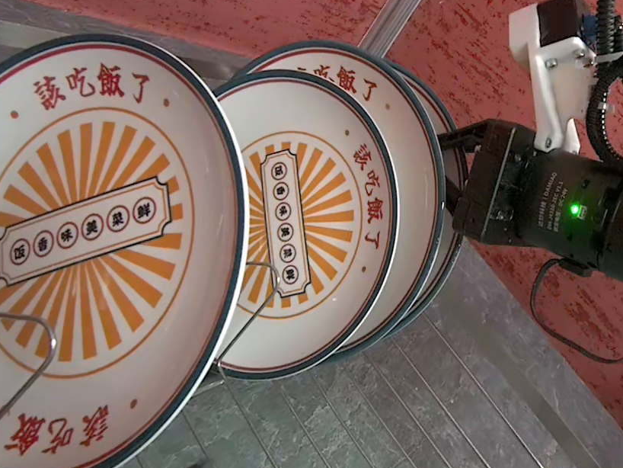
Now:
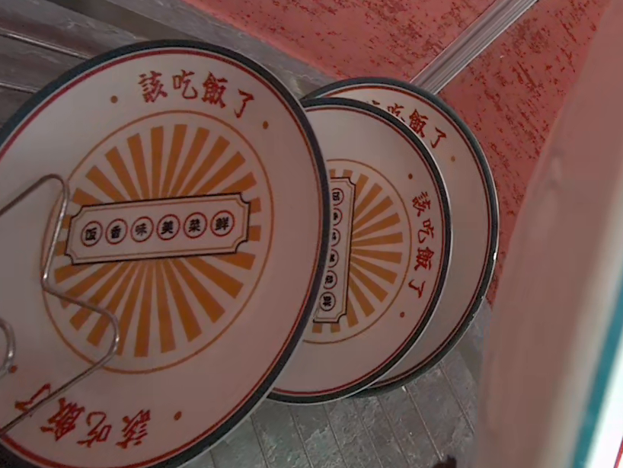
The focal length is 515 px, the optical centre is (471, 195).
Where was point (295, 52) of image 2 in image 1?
[226, 45]
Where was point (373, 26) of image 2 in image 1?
[301, 0]
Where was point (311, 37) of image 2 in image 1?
[240, 26]
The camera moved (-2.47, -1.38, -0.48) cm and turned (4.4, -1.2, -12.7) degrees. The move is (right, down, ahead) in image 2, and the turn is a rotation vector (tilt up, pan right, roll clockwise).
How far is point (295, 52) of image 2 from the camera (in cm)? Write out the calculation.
Same point in image 1: (226, 45)
Lens distortion: small, but non-square pixels can throw off triangulation
Depth ≈ 72.6 cm
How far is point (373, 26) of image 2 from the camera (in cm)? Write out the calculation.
Same point in image 1: (301, 0)
Lens distortion: small, but non-square pixels can throw off triangulation
Depth ≈ 76.3 cm
